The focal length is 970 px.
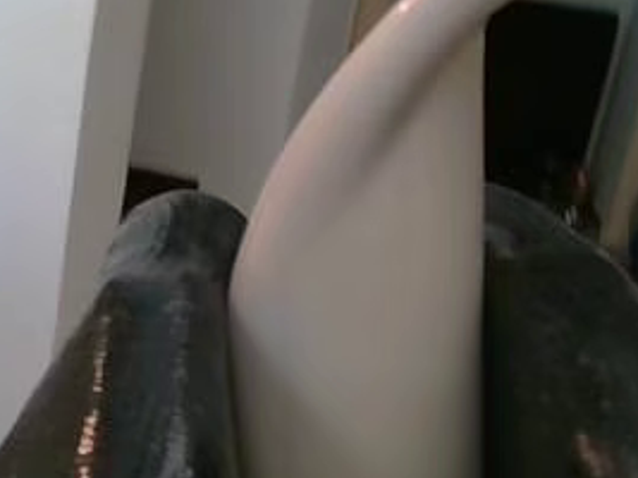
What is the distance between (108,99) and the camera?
3.288 ft

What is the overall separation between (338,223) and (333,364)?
0.41 inches

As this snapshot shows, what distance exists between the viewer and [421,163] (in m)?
0.069

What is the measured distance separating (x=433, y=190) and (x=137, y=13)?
39.17 inches

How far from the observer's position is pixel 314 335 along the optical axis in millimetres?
71

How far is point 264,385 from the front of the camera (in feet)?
0.240

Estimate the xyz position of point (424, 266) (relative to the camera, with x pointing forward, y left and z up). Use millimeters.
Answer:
(70, -7, -2)

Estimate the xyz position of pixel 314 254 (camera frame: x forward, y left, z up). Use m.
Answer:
(0.070, 0.000, -0.001)

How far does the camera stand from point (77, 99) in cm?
97.2

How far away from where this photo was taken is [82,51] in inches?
37.80

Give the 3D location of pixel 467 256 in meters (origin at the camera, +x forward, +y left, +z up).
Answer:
(0.073, -0.011, -0.001)

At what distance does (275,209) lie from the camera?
0.234 feet

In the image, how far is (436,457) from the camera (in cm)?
7.3

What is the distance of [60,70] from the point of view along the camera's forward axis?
96.9 centimetres
